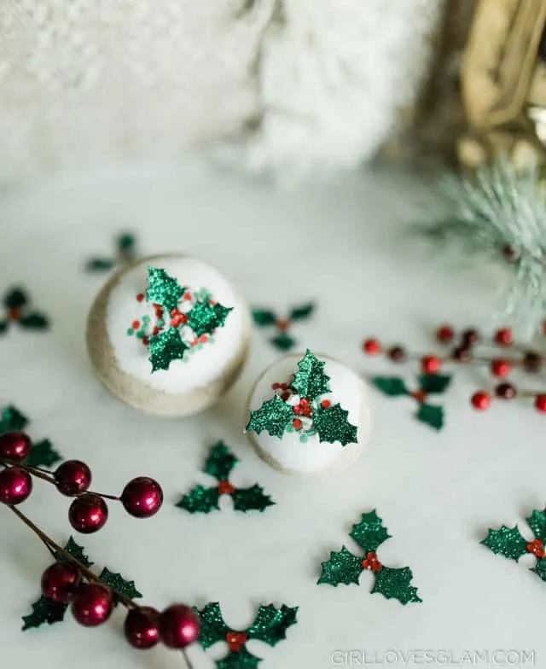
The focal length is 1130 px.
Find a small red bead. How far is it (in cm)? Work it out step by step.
Pixel: (178, 626)
Endpoints: (177, 648), (180, 604)
Span in pixels = sqrt((180 - 177)^2 + (648 - 604)^2) = 44 px
Actual span ≈ 1.5 cm
Depth = focal length * actual span / span in pixels = 1130 * 1.5 / 44 = 38.5 cm
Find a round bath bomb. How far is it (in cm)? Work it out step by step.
Pixel: (169, 335)
Endpoints: (87, 334), (249, 335)
Span in pixels = sqrt((249 - 87)^2 + (335 - 334)^2) = 162 px
Actual span ≈ 6.2 cm
Depth = focal length * actual span / span in pixels = 1130 * 6.2 / 162 = 43.2 cm
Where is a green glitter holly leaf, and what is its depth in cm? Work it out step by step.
Pixel: (310, 377)
Endpoints: (308, 349), (312, 398)
Span in pixels = sqrt((312 - 308)^2 + (398 - 349)^2) = 49 px
Actual span ≈ 1.9 cm
Depth = focal length * actual span / span in pixels = 1130 * 1.9 / 49 = 43.8 cm
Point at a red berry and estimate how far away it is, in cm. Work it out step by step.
Pixel: (142, 497)
Endpoints: (125, 510), (159, 484)
Span in pixels = sqrt((159 - 125)^2 + (510 - 484)^2) = 43 px
Actual span ≈ 1.6 cm
Depth = focal length * actual span / span in pixels = 1130 * 1.6 / 43 = 42.0 cm
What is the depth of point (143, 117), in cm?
52.5
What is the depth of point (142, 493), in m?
0.413
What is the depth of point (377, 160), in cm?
57.1
